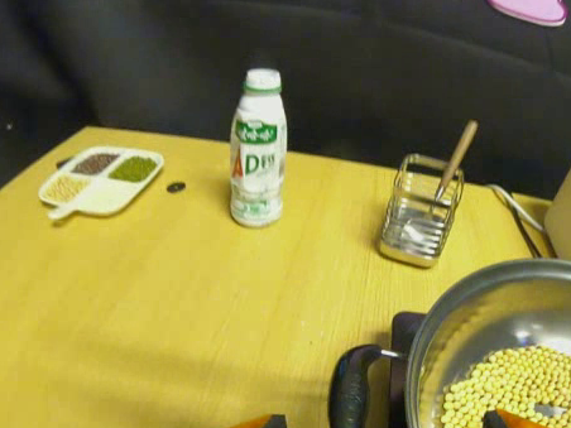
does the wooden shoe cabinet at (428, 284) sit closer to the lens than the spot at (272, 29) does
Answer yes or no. I can't answer that: there isn't a wooden shoe cabinet in the photo.
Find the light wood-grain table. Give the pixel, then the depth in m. (102, 356), 0.321 meters
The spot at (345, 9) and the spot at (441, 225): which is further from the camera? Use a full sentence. From the camera's viewpoint, the farther of the spot at (345, 9) and the spot at (441, 225) is the spot at (345, 9).
